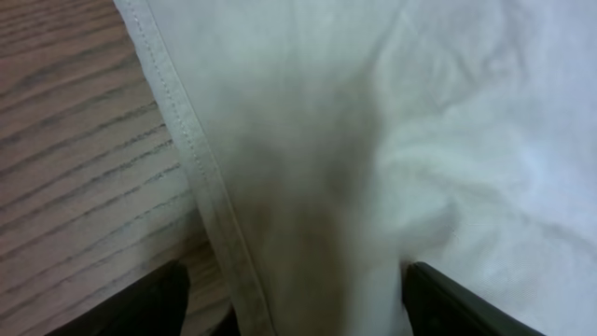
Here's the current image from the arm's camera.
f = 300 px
Q: What's the distance between the spot at (341, 218) and the spot at (224, 100) in cm? Number only.
A: 7.0
Q: Depth estimate for the spot at (18, 74), please. [cm] Number only.
A: 12.4
Q: Checking: how far is the spot at (152, 268) from my camera right now in cm? Number only.
A: 13.0
Q: Camera-to-spot at (421, 121) range in cm? Number only.
A: 12.3
Q: How much distance separates the camera from the spot at (224, 100) in cm? Number only.
A: 12.8
Q: Work out how far the spot at (341, 218) is from the camera's viewpoint. [cm] Number only.
A: 12.2
